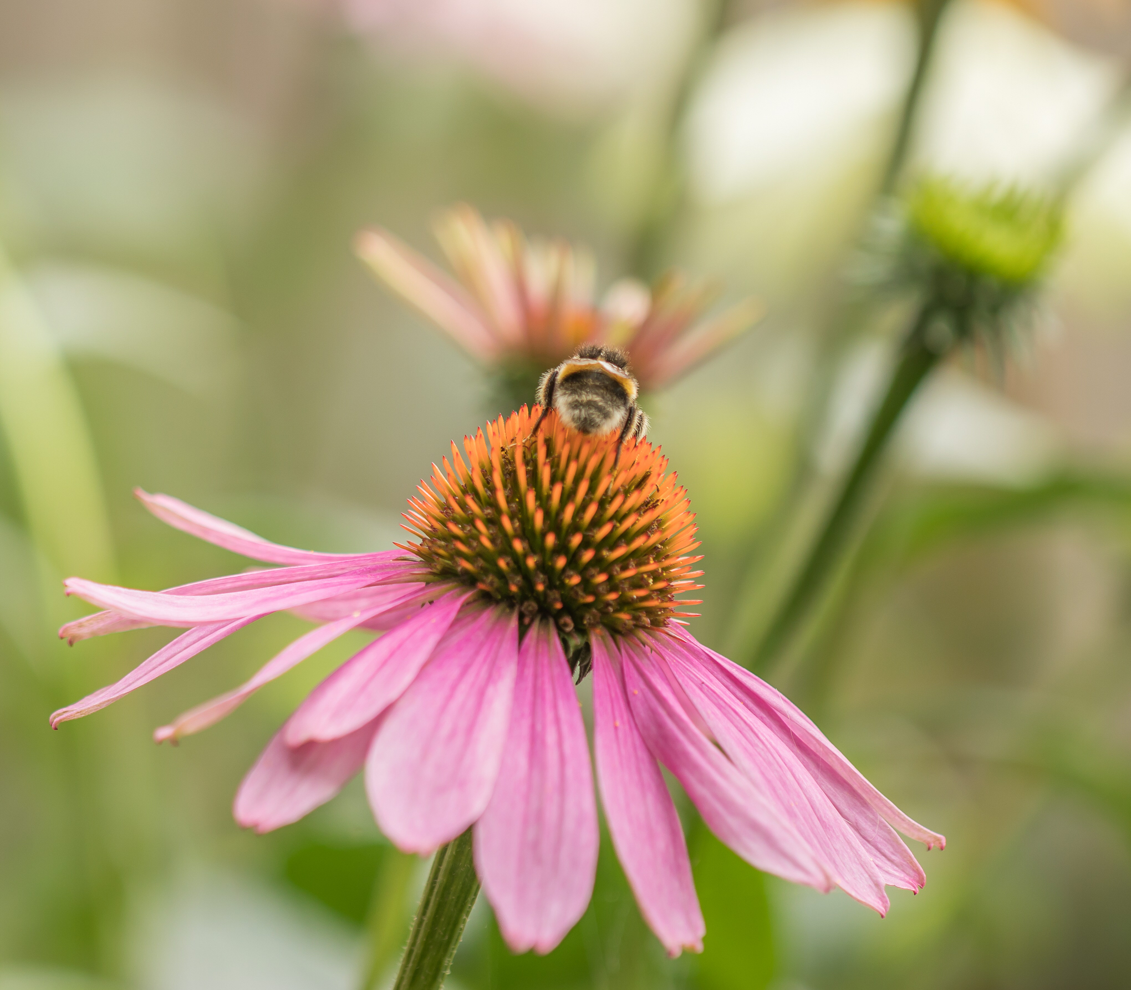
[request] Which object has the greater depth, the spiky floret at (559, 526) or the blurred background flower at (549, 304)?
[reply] the blurred background flower
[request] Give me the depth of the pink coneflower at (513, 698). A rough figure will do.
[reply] 6 inches
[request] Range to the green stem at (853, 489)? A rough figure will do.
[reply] 8 inches
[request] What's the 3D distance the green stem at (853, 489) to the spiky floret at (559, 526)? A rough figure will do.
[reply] 2 inches
